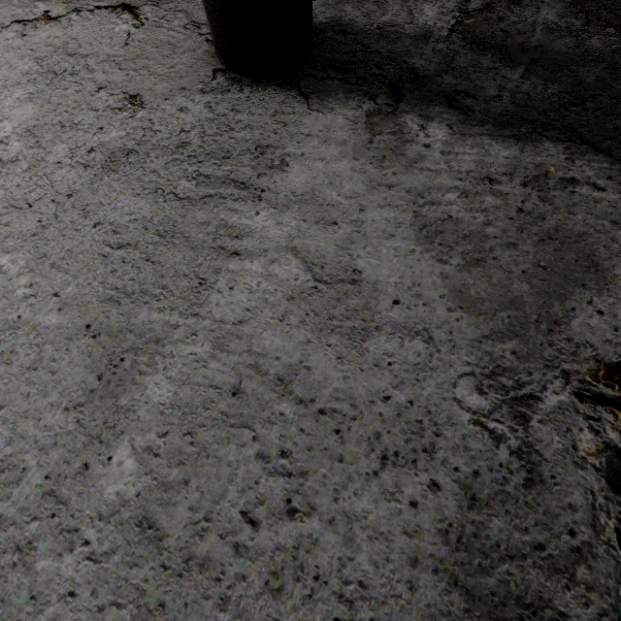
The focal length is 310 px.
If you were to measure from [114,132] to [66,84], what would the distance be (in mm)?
511

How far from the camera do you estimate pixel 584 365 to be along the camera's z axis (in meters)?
1.23

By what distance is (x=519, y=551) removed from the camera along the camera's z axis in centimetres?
103

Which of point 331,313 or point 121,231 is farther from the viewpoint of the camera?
point 121,231

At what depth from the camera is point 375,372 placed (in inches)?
48.4

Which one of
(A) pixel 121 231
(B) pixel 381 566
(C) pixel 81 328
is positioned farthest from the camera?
(A) pixel 121 231

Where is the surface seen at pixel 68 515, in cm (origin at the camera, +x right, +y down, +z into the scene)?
(-83, 71, 107)

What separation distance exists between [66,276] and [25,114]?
3.60ft

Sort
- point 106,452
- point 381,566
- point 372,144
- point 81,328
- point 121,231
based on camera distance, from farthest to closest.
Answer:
point 372,144
point 121,231
point 81,328
point 106,452
point 381,566

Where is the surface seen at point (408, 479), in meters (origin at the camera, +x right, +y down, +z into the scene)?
(0.35, 0.60, 1.10)

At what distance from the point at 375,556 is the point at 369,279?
3.30ft

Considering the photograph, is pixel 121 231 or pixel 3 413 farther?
pixel 121 231

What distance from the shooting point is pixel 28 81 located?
1.80m

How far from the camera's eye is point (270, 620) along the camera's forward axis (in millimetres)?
972

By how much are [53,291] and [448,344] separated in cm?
170

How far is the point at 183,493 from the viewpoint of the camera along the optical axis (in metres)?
1.09

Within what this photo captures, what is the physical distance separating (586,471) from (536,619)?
501 mm

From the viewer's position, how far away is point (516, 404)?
1186mm

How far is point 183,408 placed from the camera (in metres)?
1.19

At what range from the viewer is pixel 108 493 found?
1.09 meters

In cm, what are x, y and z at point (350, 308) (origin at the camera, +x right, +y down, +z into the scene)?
(17, -1, 132)

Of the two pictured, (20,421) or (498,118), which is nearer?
(20,421)

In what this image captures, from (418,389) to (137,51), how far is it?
248 cm
